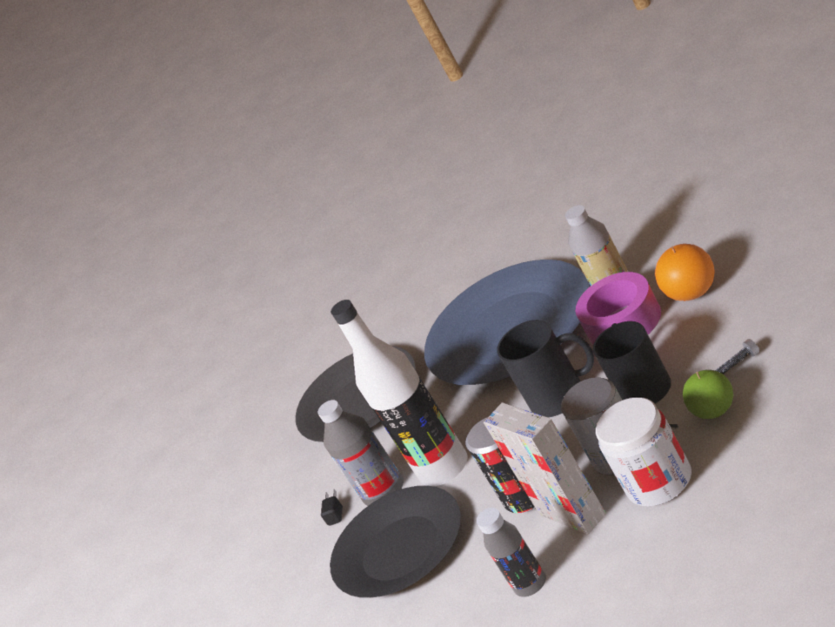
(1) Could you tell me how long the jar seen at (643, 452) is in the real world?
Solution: Around 0.13m
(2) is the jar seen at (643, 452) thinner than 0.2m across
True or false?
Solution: True
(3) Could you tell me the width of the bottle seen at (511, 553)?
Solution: Around 0.04m
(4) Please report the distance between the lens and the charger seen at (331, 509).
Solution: Around 2.33m
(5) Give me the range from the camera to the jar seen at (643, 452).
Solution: Around 2.02m
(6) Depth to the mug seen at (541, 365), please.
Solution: Around 2.25m
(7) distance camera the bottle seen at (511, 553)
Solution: Around 2.02m
